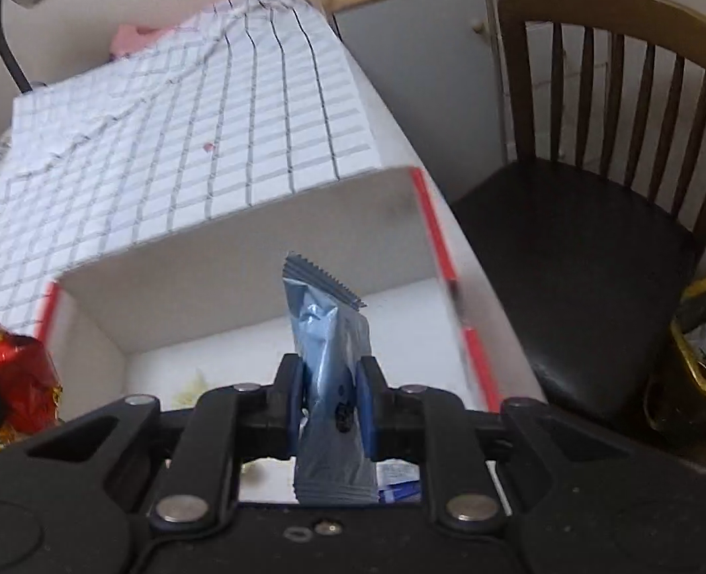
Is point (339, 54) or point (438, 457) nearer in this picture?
point (438, 457)

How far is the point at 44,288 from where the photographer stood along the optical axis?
1.646 feet

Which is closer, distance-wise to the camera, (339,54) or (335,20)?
(339,54)

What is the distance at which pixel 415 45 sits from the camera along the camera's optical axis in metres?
0.809

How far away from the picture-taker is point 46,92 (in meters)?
0.833

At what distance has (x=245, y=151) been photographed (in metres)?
0.555

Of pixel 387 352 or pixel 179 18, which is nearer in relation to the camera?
pixel 387 352

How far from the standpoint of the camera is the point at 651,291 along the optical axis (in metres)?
0.644

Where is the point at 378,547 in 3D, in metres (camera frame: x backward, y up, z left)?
(-0.053, -0.031, -0.003)

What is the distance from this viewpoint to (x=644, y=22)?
0.551 m

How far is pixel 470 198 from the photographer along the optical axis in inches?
33.58

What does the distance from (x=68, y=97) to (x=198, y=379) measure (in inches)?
31.48

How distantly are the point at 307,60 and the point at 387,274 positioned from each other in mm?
452

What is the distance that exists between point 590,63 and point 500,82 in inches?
9.80

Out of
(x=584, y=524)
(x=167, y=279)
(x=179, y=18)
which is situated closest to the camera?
(x=584, y=524)

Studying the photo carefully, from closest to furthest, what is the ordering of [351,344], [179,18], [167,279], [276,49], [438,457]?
[438,457], [351,344], [167,279], [276,49], [179,18]

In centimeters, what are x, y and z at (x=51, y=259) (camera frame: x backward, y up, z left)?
(-53.4, 2.9, 37.5)

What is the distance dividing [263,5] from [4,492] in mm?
924

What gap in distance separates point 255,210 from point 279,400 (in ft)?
0.738

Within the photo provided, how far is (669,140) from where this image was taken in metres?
0.649

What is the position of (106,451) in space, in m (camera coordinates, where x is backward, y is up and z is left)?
(-0.068, -0.027, 0.038)

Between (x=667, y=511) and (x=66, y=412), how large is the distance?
1.149 feet

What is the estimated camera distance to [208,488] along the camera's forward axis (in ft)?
0.204
